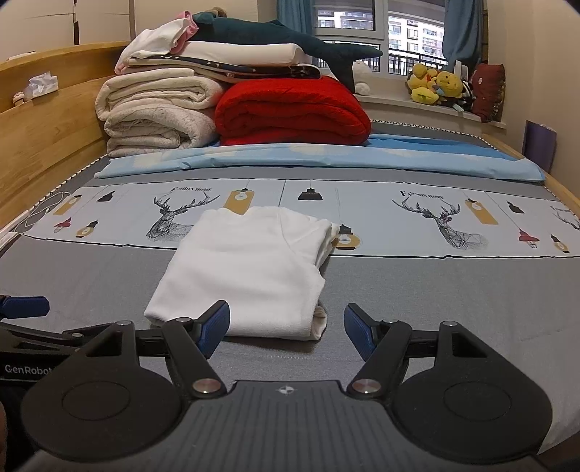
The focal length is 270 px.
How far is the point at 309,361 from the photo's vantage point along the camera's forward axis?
30.3 cm

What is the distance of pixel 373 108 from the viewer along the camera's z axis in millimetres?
1322

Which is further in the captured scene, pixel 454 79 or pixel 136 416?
pixel 454 79

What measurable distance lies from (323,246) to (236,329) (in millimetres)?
184

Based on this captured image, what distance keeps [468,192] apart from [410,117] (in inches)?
33.85

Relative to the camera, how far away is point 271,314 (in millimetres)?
314

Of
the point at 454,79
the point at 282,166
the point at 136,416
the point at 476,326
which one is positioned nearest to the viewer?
the point at 136,416

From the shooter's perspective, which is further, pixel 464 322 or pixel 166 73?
pixel 166 73

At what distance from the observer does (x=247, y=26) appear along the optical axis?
0.903m

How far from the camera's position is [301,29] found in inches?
61.13

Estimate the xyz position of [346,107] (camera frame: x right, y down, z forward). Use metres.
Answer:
(0.215, -0.489, 0.877)

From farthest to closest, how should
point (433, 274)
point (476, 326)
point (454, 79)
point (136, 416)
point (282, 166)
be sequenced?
point (454, 79) → point (282, 166) → point (433, 274) → point (476, 326) → point (136, 416)

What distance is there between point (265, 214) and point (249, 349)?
0.248 meters

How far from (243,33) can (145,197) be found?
837 millimetres

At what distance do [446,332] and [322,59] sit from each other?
1.206m

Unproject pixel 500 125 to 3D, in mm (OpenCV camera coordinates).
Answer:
(1314, -727, 1160)

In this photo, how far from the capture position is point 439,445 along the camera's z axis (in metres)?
0.035

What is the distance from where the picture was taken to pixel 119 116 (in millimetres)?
927

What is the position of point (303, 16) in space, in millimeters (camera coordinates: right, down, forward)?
(125, -1684, 1492)

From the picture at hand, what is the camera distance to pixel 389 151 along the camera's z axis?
0.877 m

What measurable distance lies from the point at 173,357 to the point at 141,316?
353 mm

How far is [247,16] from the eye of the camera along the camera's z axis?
1081 millimetres

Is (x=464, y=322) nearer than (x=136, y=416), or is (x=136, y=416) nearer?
(x=136, y=416)
